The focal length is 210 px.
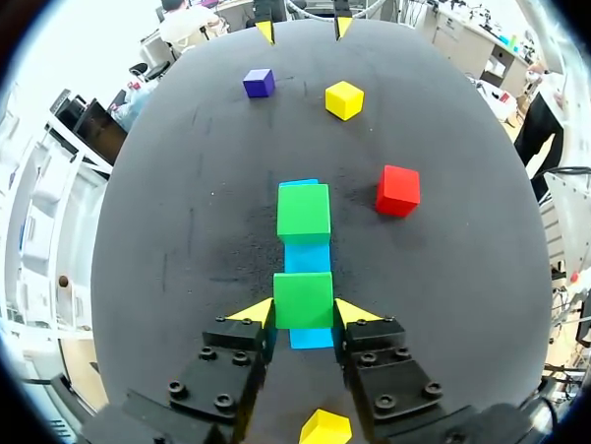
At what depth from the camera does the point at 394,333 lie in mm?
65

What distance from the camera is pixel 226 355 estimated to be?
6.4 centimetres

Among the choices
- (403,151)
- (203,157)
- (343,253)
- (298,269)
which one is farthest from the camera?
(203,157)

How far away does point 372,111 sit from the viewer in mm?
211

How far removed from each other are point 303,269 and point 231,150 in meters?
0.157

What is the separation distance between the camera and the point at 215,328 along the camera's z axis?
0.074m

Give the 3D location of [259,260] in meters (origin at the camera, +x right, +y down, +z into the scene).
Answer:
(-0.031, 0.032, 0.171)

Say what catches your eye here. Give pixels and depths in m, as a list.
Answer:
- green cube (303, 300): 0.097 m
- blue cubes (307, 258): 0.137 m

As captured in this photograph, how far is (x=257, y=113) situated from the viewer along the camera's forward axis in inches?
9.06

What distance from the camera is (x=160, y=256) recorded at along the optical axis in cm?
18.4

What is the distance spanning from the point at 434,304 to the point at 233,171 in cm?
22.9

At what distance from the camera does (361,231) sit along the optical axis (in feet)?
0.549

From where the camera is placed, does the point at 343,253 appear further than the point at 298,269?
Yes

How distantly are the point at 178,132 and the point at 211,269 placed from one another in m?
0.208

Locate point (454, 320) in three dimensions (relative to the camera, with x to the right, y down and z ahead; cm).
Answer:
(14.1, 8.8, 12.8)

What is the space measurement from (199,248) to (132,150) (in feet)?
0.828

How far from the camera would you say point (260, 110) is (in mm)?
231

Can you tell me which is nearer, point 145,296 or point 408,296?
point 408,296
